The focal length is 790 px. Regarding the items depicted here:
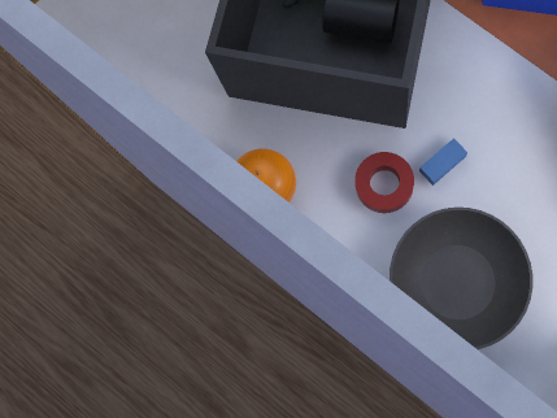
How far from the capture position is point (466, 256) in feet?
2.64

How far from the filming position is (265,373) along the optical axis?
57.35 inches

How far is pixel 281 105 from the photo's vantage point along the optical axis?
0.87 metres

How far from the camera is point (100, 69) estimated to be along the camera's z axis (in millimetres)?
499

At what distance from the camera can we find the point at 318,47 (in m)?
0.88

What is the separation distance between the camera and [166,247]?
1.53 meters

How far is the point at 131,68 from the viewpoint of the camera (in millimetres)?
905

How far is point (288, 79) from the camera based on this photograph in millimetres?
785

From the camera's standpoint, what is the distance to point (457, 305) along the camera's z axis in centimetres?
79.5

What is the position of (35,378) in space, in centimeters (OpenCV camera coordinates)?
(-43.2, 30.2, 151.0)
